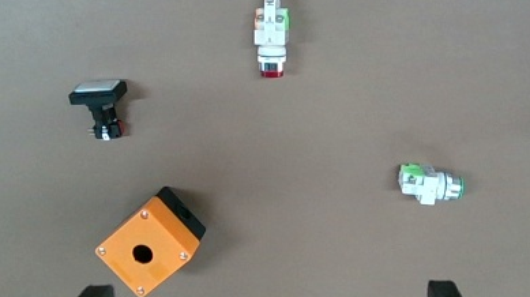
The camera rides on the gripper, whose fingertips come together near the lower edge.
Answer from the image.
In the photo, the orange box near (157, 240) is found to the left of the gripper.
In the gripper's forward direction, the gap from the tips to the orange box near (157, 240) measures 36.4 cm.
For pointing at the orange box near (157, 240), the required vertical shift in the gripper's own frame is down.
